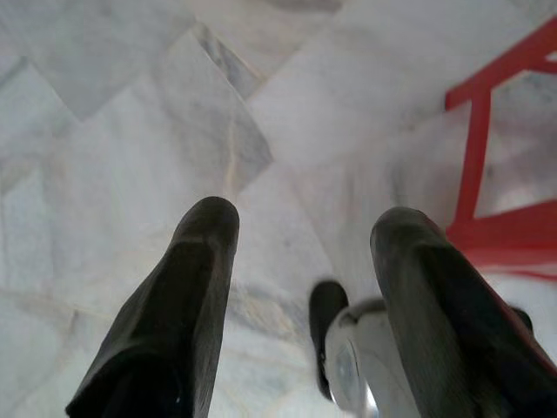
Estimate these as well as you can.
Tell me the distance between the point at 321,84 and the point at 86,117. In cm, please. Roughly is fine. Around 47 centimetres.
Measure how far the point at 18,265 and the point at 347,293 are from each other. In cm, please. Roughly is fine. Close to 63 centimetres.
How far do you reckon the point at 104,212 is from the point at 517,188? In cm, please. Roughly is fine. 77 centimetres or so.
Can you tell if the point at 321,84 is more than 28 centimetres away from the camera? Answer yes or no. yes
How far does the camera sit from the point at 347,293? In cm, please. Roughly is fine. About 62 centimetres from the camera.
